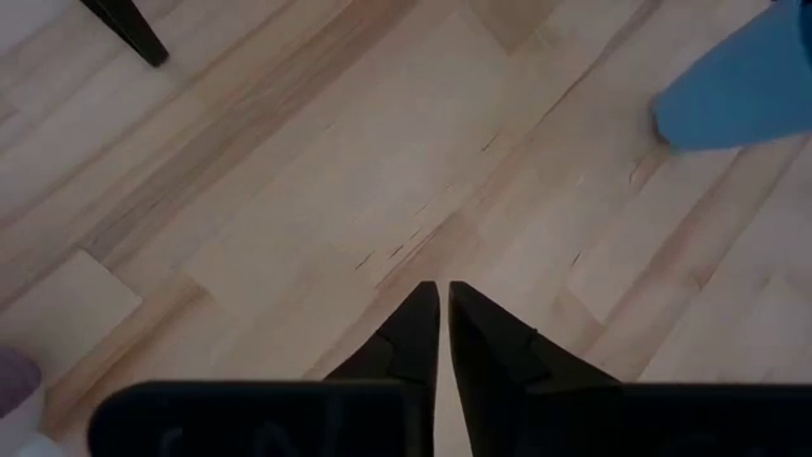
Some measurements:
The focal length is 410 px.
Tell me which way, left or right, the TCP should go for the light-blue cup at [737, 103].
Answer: Right, judging by the image.
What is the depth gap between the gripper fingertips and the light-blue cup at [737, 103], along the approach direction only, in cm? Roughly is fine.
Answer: About 15 cm.
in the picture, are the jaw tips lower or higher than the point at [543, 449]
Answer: In the picture, the jaw tips appear higher than the point at [543, 449].
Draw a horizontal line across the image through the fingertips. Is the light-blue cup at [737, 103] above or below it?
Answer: In the image, the light-blue cup at [737, 103] is above the fingertips.
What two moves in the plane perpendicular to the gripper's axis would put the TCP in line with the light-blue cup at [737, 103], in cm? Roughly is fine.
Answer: Move 18 cm to the right and 5 cm up.
